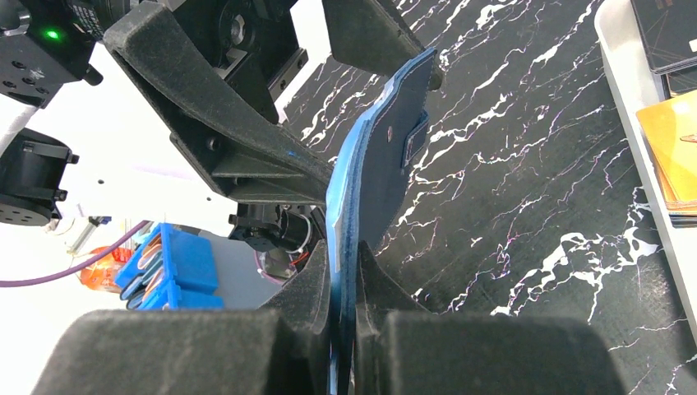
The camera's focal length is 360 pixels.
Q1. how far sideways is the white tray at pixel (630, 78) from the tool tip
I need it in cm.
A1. Something like 29.2 cm to the right.

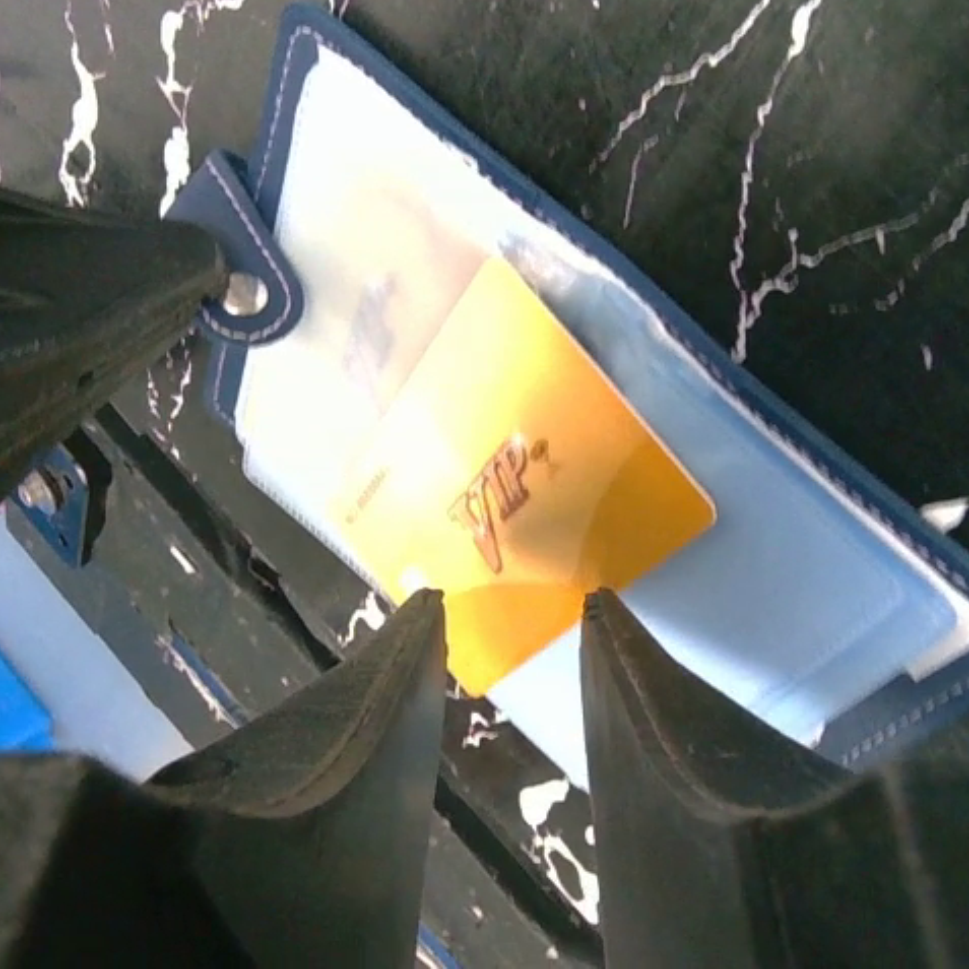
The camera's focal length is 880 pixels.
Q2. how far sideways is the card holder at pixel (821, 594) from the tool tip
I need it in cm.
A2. Something like 5.5 cm to the right.

